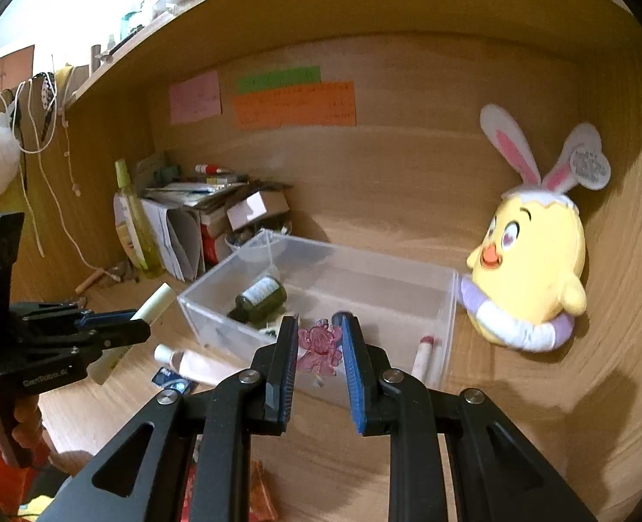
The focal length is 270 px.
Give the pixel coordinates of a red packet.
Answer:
[261,496]

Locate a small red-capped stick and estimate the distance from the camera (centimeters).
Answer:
(423, 353), 25.1 centimeters

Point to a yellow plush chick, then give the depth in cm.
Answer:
[531, 271], 18.9 cm

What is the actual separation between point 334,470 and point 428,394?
0.17m

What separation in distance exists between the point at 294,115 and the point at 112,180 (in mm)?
406

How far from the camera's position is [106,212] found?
0.42 metres

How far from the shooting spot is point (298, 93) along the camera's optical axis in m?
0.33

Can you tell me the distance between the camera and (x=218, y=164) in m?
0.45

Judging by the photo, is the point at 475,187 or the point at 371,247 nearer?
the point at 475,187

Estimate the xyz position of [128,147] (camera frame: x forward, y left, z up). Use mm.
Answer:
(430, 419, 248)

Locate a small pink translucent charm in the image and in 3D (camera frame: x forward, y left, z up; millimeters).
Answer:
(320, 349), at (125, 0, -43)

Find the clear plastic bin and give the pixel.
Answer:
[445, 332]

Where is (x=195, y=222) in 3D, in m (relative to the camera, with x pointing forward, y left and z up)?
(0.388, 0.200, 0.061)

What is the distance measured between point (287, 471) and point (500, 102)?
0.45 metres

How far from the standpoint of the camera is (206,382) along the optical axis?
0.24m

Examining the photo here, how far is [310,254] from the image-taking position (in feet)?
1.14

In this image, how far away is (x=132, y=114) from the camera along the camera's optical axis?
412 millimetres

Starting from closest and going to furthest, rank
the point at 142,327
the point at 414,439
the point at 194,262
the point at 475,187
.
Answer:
the point at 414,439 → the point at 142,327 → the point at 475,187 → the point at 194,262

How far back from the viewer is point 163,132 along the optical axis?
46.4 centimetres

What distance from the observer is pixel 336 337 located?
0.415 feet

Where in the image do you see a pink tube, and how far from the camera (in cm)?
(192, 364), 25.3 cm

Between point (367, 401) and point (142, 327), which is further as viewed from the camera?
point (142, 327)

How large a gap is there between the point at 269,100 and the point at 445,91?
25.9cm
